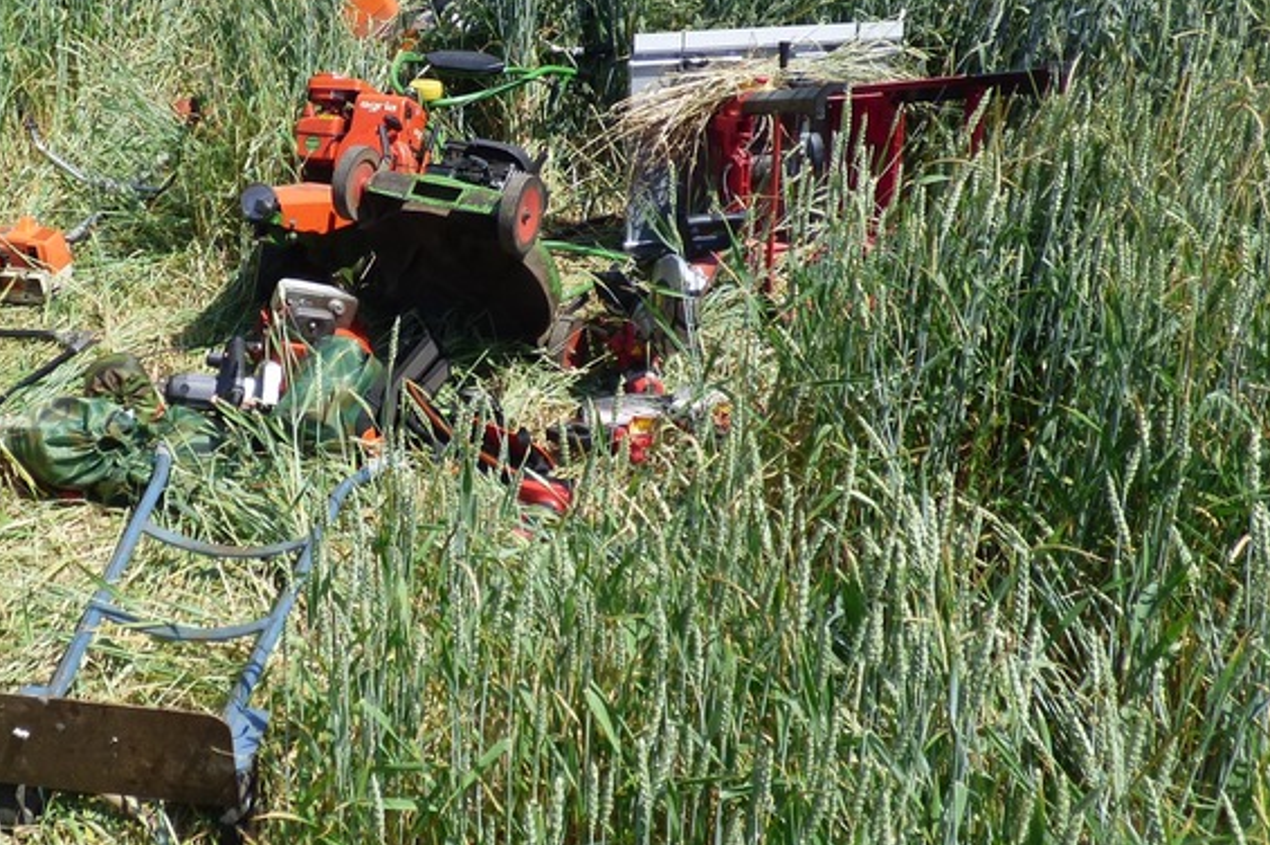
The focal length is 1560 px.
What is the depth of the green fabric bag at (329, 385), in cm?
325.6
